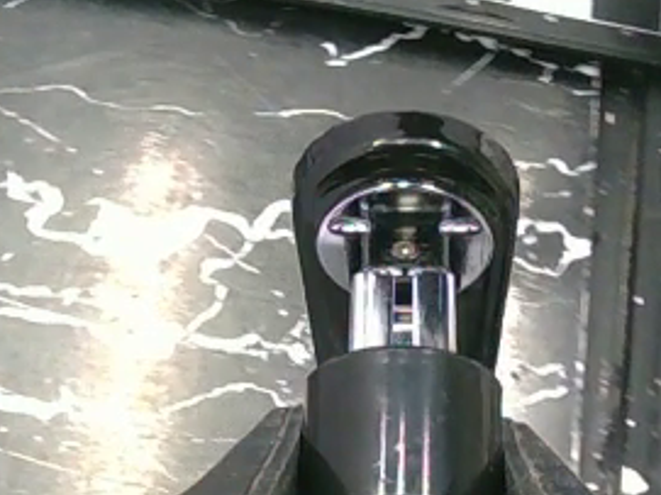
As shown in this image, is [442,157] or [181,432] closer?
[442,157]

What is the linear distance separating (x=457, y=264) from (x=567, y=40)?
0.30 metres

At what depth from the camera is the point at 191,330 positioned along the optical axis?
391mm

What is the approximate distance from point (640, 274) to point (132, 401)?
0.731ft

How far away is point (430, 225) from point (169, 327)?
0.26 metres

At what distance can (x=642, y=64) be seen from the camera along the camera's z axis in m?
0.42

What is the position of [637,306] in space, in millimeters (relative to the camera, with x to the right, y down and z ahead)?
(135, 26, 411)

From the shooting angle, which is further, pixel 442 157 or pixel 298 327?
pixel 298 327

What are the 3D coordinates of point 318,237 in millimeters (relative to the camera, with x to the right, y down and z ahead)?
(-2, -1, 154)

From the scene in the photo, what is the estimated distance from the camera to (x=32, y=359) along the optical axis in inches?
15.08

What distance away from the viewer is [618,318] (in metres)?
0.41

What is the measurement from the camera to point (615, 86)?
43.6 cm

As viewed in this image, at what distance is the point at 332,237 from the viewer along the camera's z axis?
0.15 m

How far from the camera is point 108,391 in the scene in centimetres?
38.2

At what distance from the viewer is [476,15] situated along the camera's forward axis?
0.41 meters

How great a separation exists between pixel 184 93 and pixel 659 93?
0.700 ft

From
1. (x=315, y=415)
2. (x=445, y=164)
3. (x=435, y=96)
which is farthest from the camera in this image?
(x=435, y=96)

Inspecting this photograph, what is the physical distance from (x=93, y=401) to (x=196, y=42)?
0.16 m

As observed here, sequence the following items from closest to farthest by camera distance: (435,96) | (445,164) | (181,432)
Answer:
(445,164) → (181,432) → (435,96)

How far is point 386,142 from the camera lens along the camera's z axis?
0.15 meters

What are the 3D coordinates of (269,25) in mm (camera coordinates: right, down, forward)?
(-26, -96, 428)

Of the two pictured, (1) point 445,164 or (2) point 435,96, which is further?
(2) point 435,96

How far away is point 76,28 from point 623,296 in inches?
10.27
